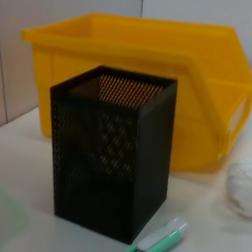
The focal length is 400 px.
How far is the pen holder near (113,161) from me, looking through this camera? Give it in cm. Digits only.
28.5
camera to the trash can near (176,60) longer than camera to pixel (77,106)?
yes
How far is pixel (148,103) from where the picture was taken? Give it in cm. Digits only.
27.1
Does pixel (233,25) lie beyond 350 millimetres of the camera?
yes
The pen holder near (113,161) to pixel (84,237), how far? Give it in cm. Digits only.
7.0
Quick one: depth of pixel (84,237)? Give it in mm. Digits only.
311
